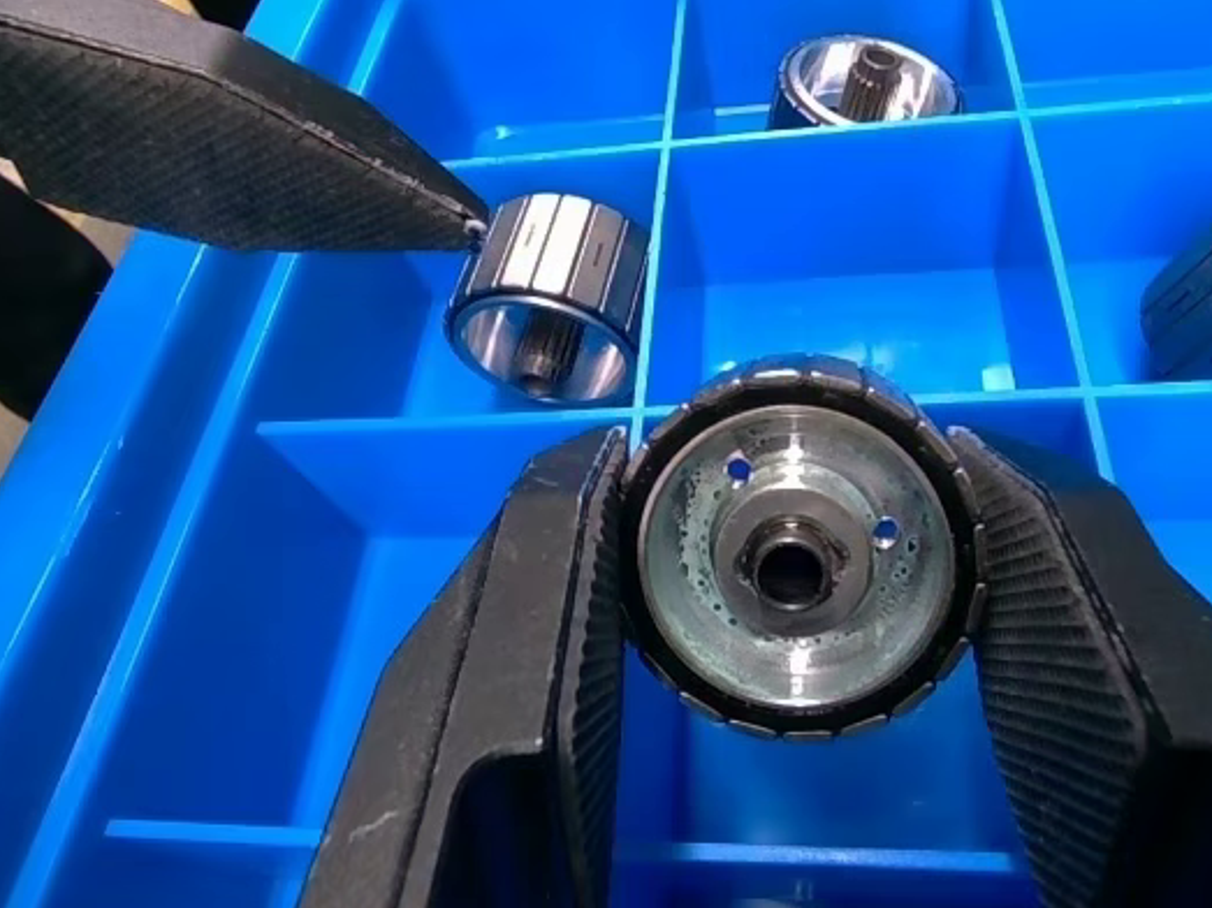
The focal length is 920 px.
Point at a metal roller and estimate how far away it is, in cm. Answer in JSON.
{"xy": [548, 297], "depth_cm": 13.6}
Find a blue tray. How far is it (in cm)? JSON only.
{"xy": [265, 459], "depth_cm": 12.8}
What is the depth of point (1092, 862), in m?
0.066
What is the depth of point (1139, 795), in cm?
6.1
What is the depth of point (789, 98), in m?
0.157
